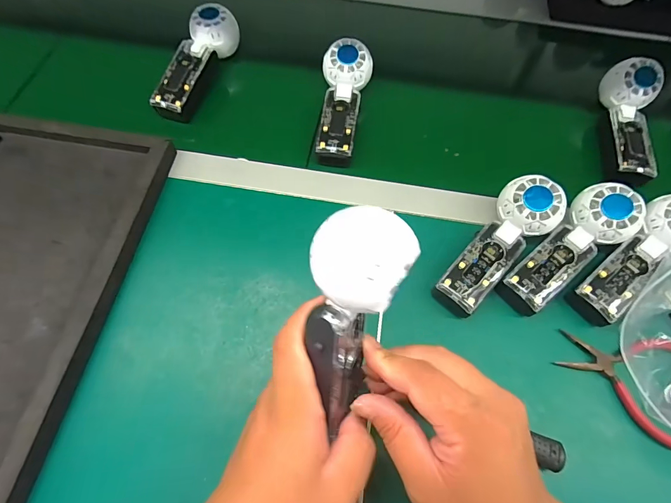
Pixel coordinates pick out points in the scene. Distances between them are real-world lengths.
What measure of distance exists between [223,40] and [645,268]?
56.7cm

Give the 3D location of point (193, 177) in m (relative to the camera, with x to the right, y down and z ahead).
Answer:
(-0.167, -0.087, 0.424)

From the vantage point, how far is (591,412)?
33.4cm

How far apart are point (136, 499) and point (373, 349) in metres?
0.251

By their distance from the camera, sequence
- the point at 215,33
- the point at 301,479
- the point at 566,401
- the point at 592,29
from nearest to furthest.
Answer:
the point at 301,479 → the point at 566,401 → the point at 215,33 → the point at 592,29

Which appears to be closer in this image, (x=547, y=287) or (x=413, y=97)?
(x=547, y=287)

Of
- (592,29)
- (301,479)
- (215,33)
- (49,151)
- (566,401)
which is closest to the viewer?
(301,479)

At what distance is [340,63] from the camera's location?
17.94 inches

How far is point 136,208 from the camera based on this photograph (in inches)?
15.09

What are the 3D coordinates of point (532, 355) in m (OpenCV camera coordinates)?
(0.193, 0.102, 0.354)

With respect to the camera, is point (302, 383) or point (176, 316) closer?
point (302, 383)

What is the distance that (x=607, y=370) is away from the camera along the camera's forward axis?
1.131 feet

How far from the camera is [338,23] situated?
0.656 meters

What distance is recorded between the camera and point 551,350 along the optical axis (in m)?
0.355

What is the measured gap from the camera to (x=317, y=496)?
0.655 ft

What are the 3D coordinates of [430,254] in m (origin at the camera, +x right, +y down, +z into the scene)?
(0.105, 0.003, 0.400)

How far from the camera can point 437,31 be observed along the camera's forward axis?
0.691 meters

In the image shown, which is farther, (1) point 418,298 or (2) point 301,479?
(1) point 418,298

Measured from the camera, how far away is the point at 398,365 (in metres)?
0.221

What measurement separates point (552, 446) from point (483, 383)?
6.05 inches

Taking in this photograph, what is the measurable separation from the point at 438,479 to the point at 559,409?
20.3 centimetres

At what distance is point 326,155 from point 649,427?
41.3 cm

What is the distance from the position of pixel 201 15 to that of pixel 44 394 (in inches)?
18.53
